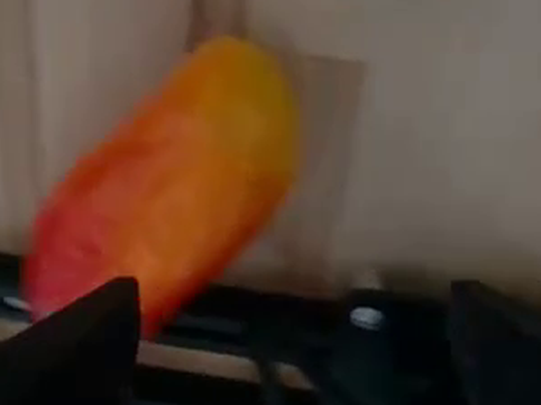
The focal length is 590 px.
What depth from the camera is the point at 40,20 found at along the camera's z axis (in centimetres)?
19.5

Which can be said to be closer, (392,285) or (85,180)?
(85,180)

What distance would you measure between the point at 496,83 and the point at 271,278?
0.112m

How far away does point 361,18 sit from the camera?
7.38 inches

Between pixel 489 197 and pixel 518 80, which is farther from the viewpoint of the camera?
pixel 489 197

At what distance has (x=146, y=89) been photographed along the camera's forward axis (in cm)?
20.4

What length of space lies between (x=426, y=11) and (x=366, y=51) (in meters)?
0.022

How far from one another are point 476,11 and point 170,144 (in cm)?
10.4

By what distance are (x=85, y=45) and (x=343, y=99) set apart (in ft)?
0.295

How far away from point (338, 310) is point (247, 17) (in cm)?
11.8

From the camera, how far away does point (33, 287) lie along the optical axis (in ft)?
0.611

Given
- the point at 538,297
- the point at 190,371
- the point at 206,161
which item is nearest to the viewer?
the point at 206,161

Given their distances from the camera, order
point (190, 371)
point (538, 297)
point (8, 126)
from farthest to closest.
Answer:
point (190, 371) > point (538, 297) > point (8, 126)

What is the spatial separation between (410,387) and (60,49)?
6.86 inches

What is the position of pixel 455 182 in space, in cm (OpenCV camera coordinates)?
(6.7, -0.7, 21.3)

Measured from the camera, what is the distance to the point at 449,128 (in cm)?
20.3

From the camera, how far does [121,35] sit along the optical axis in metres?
0.195

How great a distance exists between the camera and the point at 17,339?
7.8 centimetres

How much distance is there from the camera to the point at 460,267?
23.1 cm

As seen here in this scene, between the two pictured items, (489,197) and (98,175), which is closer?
(98,175)

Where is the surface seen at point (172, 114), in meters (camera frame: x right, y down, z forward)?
(-0.028, -0.025, 0.163)

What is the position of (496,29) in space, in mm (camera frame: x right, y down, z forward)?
(71, -55, 186)

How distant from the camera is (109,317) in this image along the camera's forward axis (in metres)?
0.087
